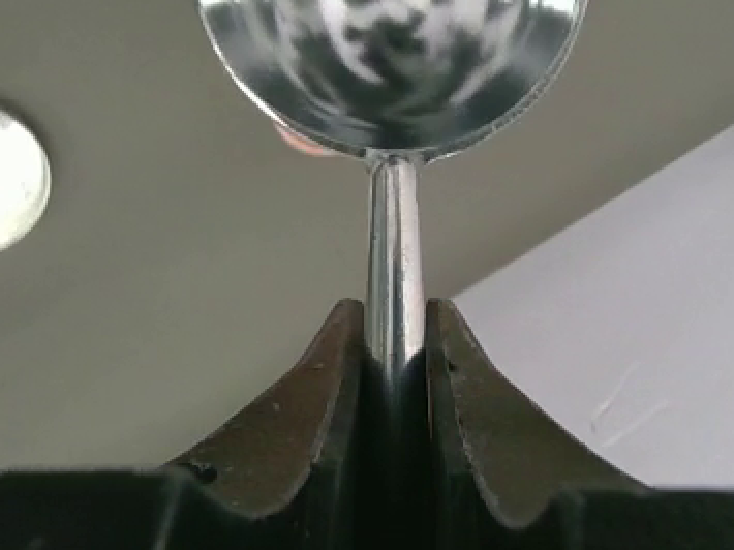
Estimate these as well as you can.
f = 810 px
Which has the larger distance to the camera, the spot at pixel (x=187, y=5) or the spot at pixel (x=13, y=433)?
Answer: the spot at pixel (x=13, y=433)
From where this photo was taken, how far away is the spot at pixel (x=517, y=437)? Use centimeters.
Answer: 9 centimetres
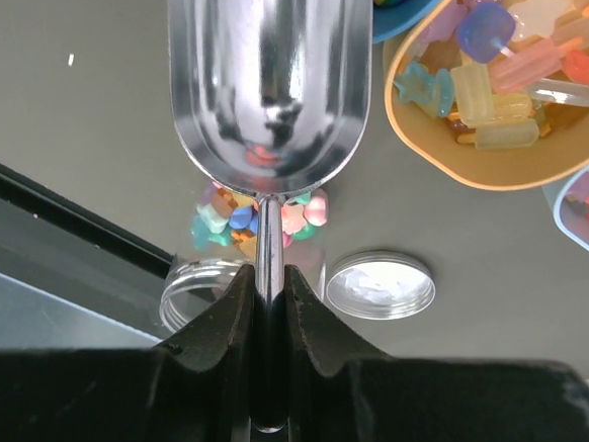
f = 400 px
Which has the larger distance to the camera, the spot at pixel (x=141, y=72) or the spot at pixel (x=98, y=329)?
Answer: the spot at pixel (x=98, y=329)
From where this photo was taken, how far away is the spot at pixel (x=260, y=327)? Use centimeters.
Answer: 11 centimetres
